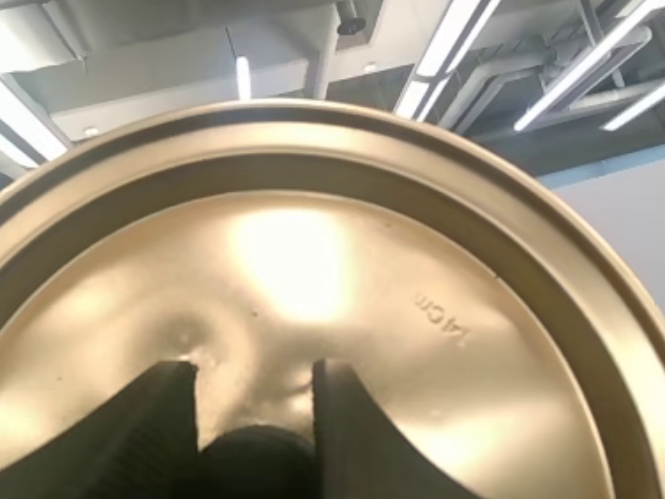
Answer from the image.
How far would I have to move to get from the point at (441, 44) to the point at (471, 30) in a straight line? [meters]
0.18 m.
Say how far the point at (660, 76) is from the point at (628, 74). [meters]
0.23 m.
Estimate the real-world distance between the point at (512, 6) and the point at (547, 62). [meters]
0.75 m.
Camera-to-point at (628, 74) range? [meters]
5.36 m.
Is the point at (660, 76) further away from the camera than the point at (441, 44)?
Yep.
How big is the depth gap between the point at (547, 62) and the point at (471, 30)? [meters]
2.15 m.
